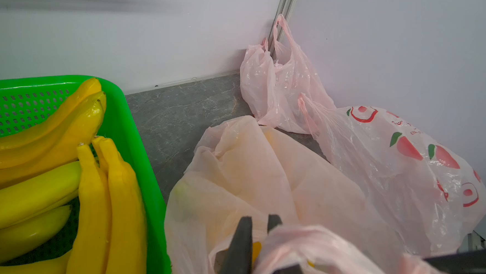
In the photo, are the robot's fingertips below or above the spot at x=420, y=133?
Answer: below
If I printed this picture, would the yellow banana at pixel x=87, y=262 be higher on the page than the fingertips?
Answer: no
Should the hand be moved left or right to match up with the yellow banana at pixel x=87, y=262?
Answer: left
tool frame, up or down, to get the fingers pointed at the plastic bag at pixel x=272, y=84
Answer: down
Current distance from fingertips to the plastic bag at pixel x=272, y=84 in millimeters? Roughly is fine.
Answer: 407 mm
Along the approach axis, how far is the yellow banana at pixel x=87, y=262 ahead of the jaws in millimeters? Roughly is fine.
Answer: 36 mm
